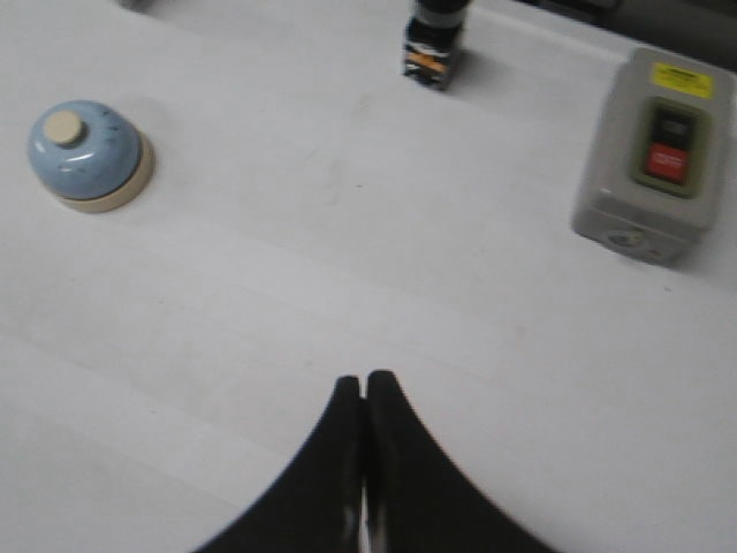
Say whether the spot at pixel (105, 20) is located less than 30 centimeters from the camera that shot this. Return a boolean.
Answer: false
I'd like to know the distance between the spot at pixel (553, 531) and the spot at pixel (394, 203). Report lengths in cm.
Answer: Around 19.1 centimeters, point to point.
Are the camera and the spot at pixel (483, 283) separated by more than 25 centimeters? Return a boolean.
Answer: true
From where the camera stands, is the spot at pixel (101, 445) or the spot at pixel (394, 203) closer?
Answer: I'd say the spot at pixel (101, 445).
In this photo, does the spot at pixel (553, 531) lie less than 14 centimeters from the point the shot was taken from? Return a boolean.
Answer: false
